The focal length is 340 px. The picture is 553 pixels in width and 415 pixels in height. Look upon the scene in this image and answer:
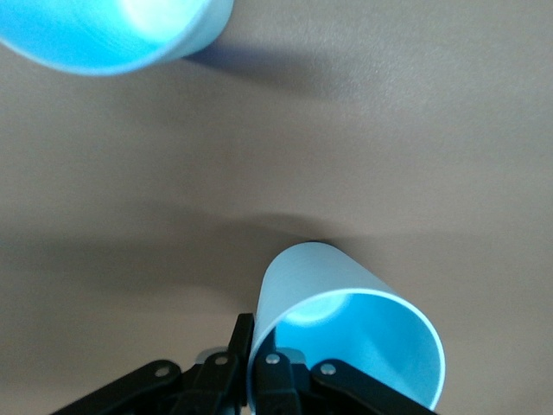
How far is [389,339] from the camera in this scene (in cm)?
16.9

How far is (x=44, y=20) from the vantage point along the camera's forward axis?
4.43 inches

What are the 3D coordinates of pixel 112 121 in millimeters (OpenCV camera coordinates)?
(-89, -47, 179)

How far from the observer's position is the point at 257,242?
0.20 m

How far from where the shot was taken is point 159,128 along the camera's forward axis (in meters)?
0.18

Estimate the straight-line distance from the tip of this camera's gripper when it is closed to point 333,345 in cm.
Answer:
5.6

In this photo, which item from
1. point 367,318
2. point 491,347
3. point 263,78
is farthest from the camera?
point 491,347

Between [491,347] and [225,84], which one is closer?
[225,84]

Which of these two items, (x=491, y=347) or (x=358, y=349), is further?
(x=491, y=347)

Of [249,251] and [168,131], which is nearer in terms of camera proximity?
[168,131]

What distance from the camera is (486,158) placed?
18.3 centimetres

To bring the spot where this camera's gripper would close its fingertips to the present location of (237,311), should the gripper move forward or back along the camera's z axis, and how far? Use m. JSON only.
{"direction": "forward", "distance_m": 0.058}

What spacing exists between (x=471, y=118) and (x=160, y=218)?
0.597ft

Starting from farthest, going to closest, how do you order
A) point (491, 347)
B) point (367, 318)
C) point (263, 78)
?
point (491, 347), point (367, 318), point (263, 78)

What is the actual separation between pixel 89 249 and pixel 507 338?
28.3cm

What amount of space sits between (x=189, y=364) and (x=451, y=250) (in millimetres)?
194

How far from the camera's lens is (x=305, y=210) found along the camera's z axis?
0.20 meters

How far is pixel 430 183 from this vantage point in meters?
0.19

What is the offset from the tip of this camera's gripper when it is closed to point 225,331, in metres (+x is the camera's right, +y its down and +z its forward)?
(-0.026, 0.024, 0.064)

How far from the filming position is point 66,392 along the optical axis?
250 millimetres

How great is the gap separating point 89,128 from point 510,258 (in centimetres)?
25.8

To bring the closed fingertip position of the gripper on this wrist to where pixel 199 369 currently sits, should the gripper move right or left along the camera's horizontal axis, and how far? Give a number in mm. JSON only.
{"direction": "left", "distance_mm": 18}

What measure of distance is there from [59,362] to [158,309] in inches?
3.64

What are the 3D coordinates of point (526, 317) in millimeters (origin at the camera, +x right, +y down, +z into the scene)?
(165, 72, 220)

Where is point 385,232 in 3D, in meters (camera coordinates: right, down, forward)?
(0.064, 0.014, 0.200)

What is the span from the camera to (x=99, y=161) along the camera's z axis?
18.7 centimetres

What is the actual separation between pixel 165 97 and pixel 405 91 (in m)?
0.12
